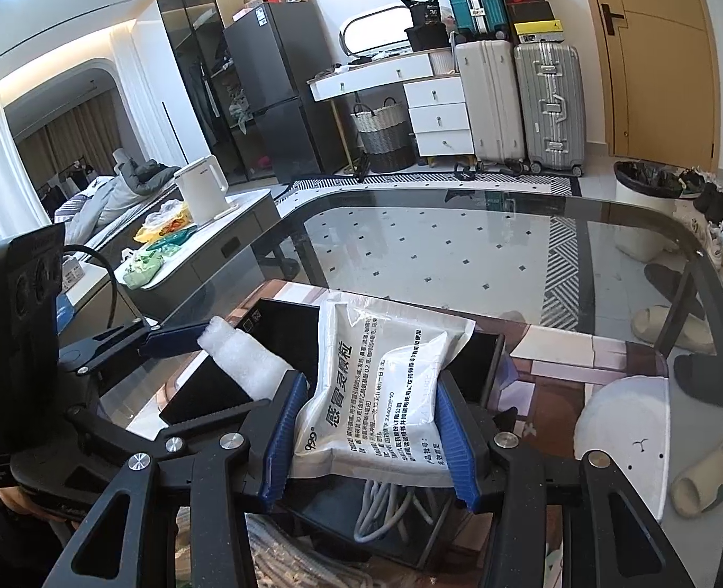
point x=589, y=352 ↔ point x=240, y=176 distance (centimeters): 318.9
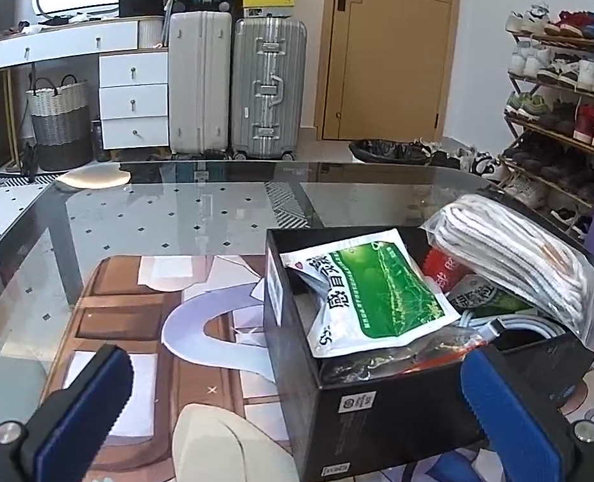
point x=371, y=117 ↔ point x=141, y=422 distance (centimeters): 254.5
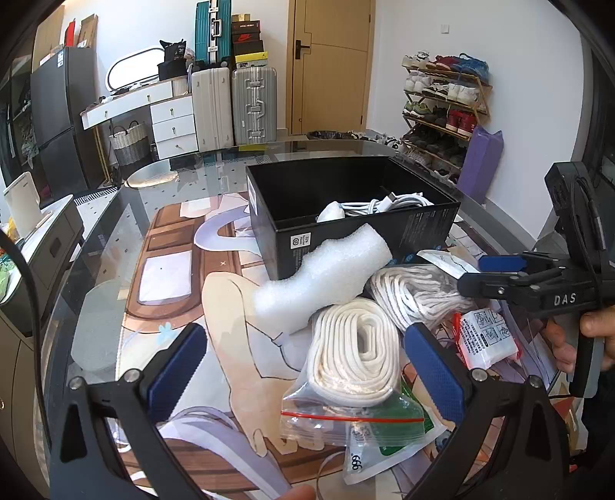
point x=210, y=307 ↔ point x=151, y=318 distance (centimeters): 5.6
